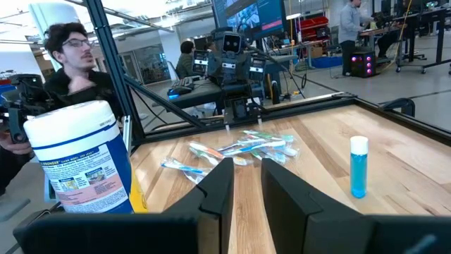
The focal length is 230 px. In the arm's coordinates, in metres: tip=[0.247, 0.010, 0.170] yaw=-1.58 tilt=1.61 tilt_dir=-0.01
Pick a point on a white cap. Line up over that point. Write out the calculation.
White cap: pixel (359, 140)
Spot straight below the gripper: below the picture
Offset right in the picture ≈ 0.161 m
Offset up in the picture ≈ 0.204 m
Picture right, in the arm's axes = (cos(yaw), sin(yaw)) = (cos(-1.58), sin(-1.58)) = (-0.009, -1.000)
Picture up, in the arm's axes = (-sin(yaw), cos(yaw)) = (1.000, -0.009)
Move = offset right × picture right + offset up × picture up = 0.161 × (-0.009, -1.000) + 0.204 × (1.000, -0.009) = (0.203, -0.163) m
New position = tip + move = (0.247, 0.010) + (0.203, -0.163) = (0.450, -0.153) m
Distance to move = √(0.203² + (-0.163)²) = 0.260 m
Lined up already (within 0.02 m)? 0.260 ≥ 0.02, so no
